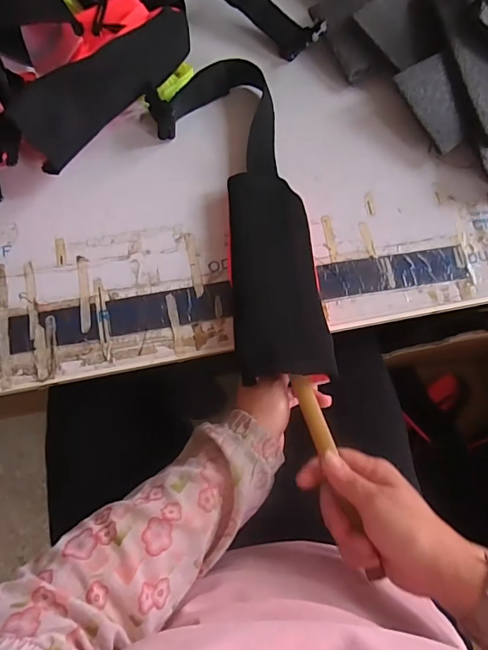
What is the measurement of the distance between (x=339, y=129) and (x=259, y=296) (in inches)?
9.57

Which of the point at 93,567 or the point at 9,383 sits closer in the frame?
the point at 93,567

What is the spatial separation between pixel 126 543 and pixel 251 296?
235mm

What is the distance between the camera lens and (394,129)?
20.54 inches

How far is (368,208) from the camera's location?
501mm

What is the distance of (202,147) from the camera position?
0.501m

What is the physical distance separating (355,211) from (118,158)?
275mm

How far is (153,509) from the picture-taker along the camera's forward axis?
349mm

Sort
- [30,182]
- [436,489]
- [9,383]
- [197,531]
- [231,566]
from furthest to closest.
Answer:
[436,489], [30,182], [9,383], [231,566], [197,531]

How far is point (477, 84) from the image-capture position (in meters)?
0.488

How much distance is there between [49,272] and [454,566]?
0.439 metres

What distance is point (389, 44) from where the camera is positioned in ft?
1.666

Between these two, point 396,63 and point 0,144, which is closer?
point 0,144

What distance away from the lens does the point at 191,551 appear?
352mm

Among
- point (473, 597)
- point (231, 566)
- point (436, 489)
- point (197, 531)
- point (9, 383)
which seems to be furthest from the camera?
point (436, 489)

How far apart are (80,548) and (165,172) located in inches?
14.74

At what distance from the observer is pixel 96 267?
46.7 cm

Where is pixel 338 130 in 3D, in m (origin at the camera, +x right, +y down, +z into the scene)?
(0.113, -0.233, 0.523)

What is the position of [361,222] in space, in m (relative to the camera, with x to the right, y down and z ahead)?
(0.131, -0.116, 0.495)

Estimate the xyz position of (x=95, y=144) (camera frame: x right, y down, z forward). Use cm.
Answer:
(-16.9, -20.6, 49.5)

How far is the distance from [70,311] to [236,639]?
12.79 inches

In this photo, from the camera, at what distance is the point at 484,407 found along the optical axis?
111.7cm

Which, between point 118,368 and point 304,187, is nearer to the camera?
point 118,368
